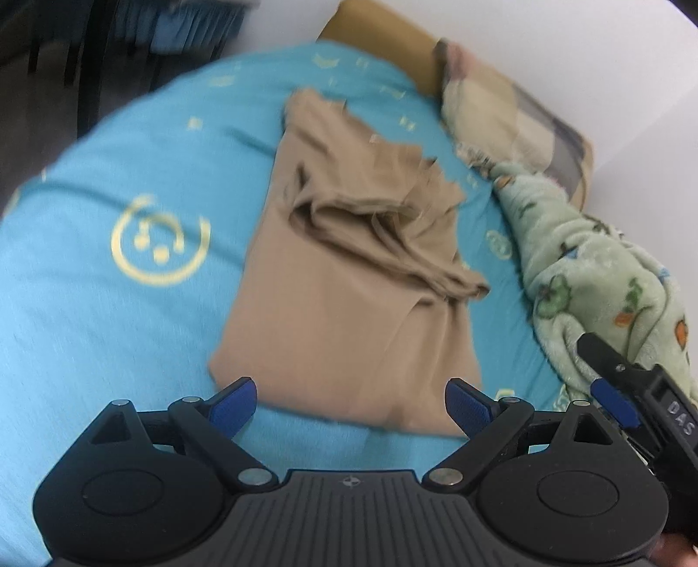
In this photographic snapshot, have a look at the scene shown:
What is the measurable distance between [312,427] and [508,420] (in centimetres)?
15.0

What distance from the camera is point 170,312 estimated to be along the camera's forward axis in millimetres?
187

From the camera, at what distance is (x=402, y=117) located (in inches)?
23.20

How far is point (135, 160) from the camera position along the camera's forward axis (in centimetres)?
22.0

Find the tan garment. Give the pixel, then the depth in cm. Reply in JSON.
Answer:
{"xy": [349, 279], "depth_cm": 25.0}

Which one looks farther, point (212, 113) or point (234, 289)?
point (212, 113)

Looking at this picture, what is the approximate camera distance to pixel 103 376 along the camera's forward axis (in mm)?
144

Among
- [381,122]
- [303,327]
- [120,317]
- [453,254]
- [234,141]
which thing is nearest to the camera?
[120,317]

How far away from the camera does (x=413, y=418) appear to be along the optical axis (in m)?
0.241

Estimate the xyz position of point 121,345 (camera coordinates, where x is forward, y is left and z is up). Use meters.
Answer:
(0.159, 0.141, -0.028)

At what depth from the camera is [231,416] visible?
11.0 centimetres

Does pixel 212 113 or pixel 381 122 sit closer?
pixel 212 113

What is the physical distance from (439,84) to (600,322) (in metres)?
0.774

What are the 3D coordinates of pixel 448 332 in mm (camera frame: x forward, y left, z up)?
(315, -97, -33)

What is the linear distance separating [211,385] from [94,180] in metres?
0.196

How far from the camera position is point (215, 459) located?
2.49 inches

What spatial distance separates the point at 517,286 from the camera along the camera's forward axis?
0.530 meters

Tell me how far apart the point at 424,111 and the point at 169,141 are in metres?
0.661
